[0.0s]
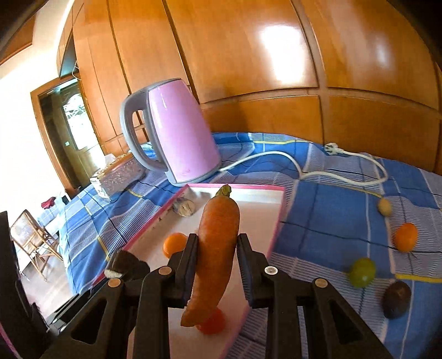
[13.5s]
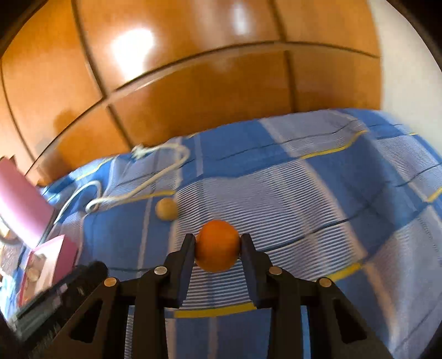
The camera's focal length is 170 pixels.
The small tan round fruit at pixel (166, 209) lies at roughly 19.2 centimetres from the camera.
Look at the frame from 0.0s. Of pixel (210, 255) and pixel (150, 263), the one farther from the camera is pixel (150, 263).
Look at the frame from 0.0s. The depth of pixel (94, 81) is 73.7 centimetres.
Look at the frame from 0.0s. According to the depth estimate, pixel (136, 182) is 52.8 centimetres from the camera.
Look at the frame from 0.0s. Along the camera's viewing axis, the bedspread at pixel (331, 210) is 21.1 centimetres out.
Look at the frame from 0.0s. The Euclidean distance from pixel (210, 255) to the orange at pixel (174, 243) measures 11.5 centimetres.
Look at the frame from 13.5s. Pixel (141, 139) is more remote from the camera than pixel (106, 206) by 11.9 centimetres.
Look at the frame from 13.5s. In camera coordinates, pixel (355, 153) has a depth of 18.2 centimetres.
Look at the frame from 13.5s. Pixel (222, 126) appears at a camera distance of 32.4 centimetres.
